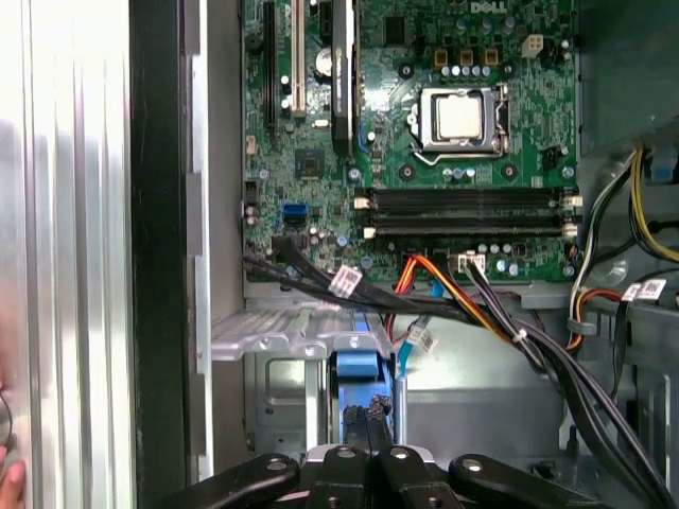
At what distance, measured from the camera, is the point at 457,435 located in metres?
0.328

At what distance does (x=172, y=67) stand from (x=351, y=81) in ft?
0.383

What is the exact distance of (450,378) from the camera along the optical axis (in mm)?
328

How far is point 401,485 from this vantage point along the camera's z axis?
98mm

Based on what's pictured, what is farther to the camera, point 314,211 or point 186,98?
point 314,211

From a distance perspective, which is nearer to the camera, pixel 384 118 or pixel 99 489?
pixel 384 118

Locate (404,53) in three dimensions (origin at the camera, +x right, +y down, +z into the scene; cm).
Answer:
(4.8, -15.2, 30.8)

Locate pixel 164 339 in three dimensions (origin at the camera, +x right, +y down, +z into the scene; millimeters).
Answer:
(-64, 29, 153)

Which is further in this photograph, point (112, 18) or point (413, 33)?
point (112, 18)

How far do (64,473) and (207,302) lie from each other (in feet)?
0.958

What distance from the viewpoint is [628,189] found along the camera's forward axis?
314 millimetres

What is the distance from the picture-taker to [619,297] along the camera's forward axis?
0.272m

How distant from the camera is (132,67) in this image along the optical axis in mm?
151

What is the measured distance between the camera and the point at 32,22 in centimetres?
32.9

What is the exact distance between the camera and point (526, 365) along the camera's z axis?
32.8 centimetres

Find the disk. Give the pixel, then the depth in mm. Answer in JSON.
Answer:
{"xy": [360, 369], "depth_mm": 166}

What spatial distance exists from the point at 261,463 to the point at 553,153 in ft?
0.950

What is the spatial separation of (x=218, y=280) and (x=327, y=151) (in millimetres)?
128
